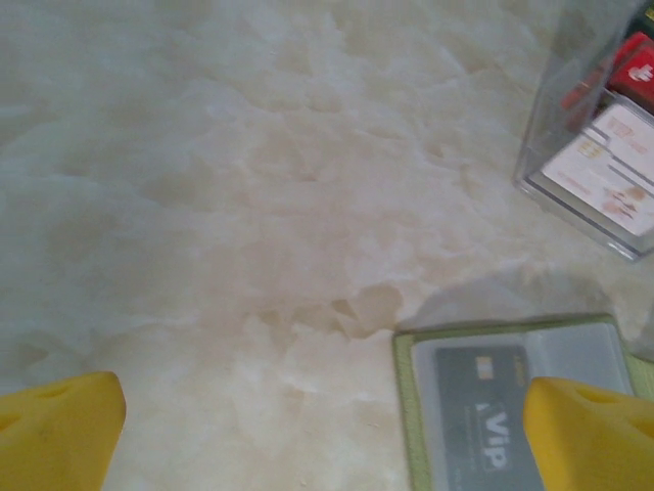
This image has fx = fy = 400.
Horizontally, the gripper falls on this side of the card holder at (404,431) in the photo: left
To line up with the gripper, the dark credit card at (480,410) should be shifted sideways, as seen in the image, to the left.
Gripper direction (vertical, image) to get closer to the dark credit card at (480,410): down.
